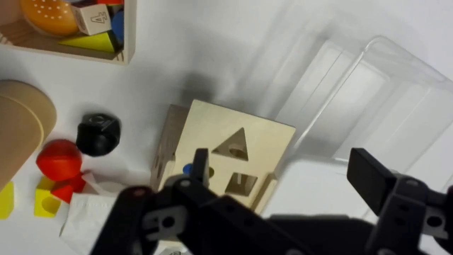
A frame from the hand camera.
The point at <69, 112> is 0.0 cm above the work surface.
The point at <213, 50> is 0.0 cm above the work surface.
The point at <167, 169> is 14.3 cm above the work surface.
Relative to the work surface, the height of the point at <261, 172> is 14.0 cm.
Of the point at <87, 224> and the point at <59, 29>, the point at <59, 29> is lower.
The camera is 37.3 cm above the work surface.
